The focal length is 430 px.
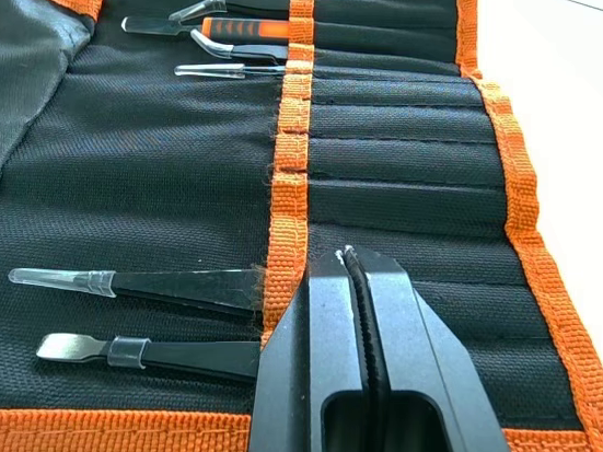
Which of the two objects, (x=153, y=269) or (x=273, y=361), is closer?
(x=273, y=361)

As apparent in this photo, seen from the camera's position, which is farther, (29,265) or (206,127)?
(206,127)

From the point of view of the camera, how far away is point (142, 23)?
0.604 ft

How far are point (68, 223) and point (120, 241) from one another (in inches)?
0.68

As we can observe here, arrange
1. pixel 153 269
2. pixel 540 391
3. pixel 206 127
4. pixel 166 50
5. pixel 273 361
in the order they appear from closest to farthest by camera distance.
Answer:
pixel 273 361 < pixel 540 391 < pixel 153 269 < pixel 206 127 < pixel 166 50

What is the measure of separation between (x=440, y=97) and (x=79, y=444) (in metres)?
0.14

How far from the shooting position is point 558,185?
12.4 centimetres

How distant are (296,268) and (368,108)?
0.07 meters

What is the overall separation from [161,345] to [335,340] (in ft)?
0.15

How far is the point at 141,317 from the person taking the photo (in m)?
0.10

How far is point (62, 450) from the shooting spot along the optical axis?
3.27 inches

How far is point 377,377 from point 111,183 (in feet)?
0.32

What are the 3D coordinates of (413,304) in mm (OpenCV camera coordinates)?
(19, 13, 71)

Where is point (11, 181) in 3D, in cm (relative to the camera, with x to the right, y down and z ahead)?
(-8.6, -1.3, 12.7)

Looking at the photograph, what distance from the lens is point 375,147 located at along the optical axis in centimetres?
12.9

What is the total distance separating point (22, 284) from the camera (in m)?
0.10

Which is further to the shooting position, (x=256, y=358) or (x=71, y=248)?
(x=71, y=248)

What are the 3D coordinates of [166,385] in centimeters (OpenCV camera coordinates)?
(-2.9, 3.4, 9.1)

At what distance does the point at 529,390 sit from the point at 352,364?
0.05 meters

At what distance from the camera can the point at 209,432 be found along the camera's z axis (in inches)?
3.32

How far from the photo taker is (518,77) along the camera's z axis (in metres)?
0.16

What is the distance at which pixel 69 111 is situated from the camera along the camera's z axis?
0.483ft

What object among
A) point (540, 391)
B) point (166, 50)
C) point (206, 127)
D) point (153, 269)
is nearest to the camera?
point (540, 391)
